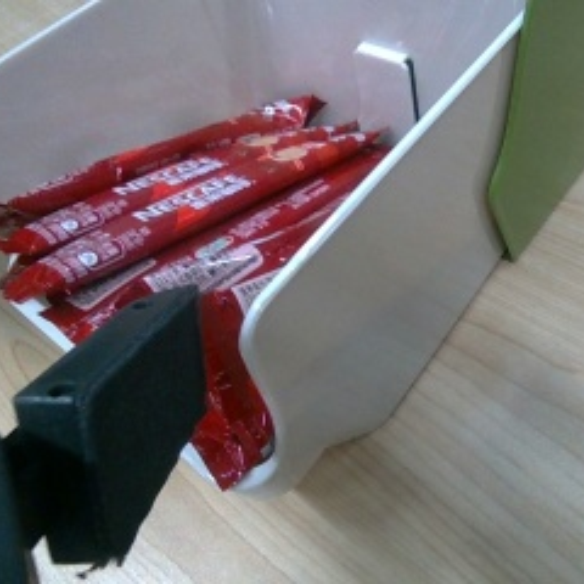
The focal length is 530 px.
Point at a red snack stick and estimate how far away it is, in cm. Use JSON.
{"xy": [149, 227], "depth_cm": 16.1}
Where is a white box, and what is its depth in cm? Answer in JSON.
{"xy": [139, 69], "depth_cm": 19.3}
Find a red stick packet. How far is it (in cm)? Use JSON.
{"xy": [71, 222], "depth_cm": 16.3}
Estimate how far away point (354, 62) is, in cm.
20.9
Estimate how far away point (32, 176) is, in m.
0.178
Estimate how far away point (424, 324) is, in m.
0.182
